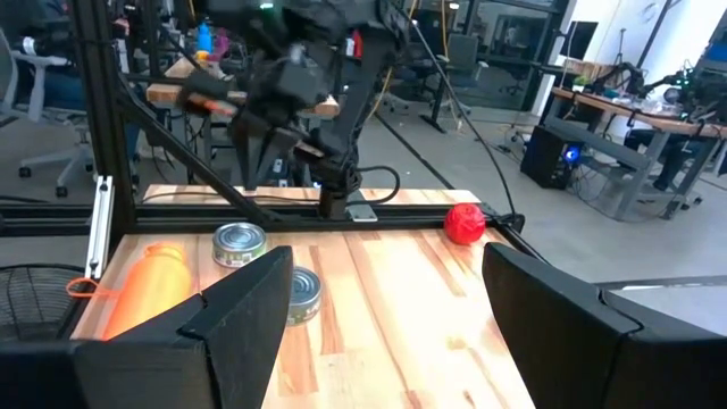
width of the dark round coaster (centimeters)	not in frame
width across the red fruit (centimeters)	7.7
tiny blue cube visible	false
